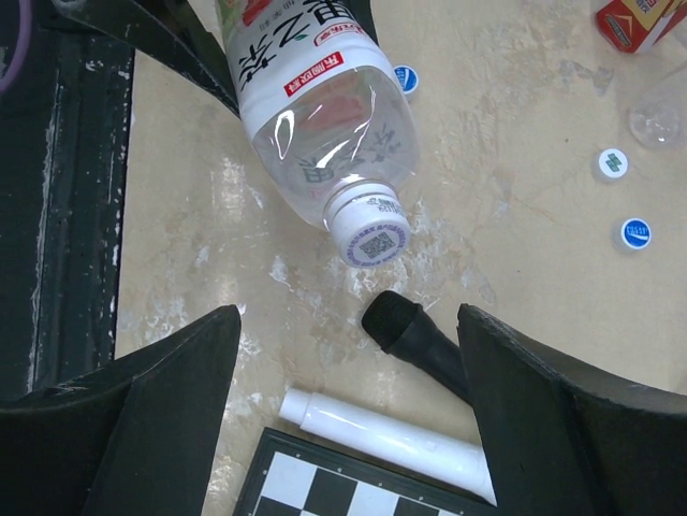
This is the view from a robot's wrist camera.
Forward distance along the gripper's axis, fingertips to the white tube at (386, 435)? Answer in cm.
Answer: 2.9cm
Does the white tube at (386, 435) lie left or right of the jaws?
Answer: right
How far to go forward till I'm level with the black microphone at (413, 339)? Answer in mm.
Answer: 85mm
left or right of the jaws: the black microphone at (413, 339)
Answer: right
